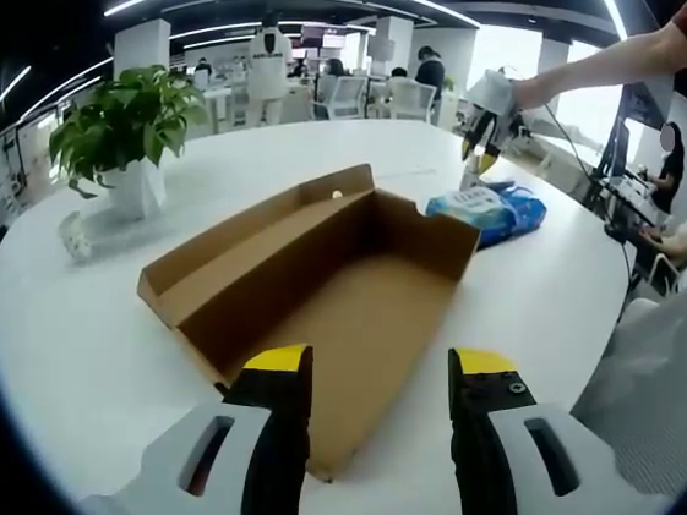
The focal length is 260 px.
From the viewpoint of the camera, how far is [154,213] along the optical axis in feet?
1.44

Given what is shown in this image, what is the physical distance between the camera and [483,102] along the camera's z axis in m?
0.32

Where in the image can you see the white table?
[118,360]

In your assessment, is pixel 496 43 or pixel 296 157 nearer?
pixel 296 157

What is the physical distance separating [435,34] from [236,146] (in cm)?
668.6

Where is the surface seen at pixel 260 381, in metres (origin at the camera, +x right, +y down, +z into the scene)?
(-0.032, 0.046, 0.086)

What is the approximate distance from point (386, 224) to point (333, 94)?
2712 millimetres

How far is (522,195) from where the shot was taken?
0.43 metres

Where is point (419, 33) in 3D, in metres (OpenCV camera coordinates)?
(1.785, -5.794, 4.644)

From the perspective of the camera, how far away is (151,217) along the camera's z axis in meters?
0.43

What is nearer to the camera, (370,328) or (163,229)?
(370,328)

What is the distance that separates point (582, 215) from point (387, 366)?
752 mm

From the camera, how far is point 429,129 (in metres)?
1.04

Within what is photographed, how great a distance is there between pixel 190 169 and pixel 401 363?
70.1cm

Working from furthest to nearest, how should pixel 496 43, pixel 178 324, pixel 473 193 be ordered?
pixel 496 43 > pixel 473 193 > pixel 178 324

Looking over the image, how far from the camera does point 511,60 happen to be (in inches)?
125.32

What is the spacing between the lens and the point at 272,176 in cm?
56.0

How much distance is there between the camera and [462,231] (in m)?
0.29
